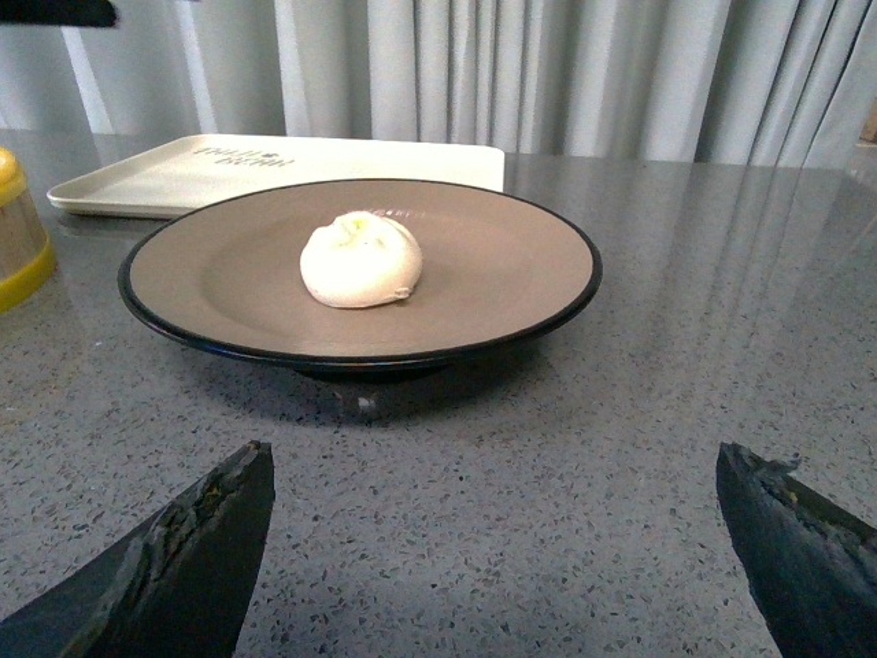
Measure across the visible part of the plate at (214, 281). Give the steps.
Physical span: about 20.4 cm
Edges: (119, 276), (600, 276)
Apparent span = 600 - 119 = 481 px
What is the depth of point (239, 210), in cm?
31.6
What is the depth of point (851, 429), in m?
0.230
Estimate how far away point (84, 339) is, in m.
0.281
